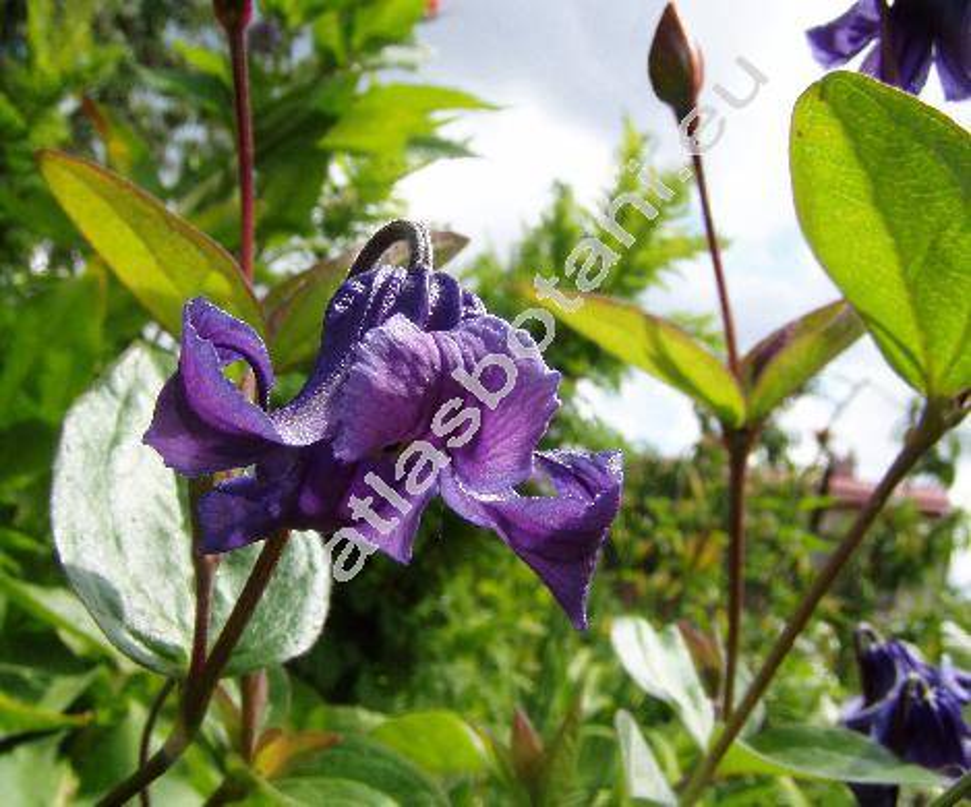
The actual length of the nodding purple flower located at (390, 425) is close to 5 cm.
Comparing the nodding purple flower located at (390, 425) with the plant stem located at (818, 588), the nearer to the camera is the nodding purple flower.
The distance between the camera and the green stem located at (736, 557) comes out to 26 cm.
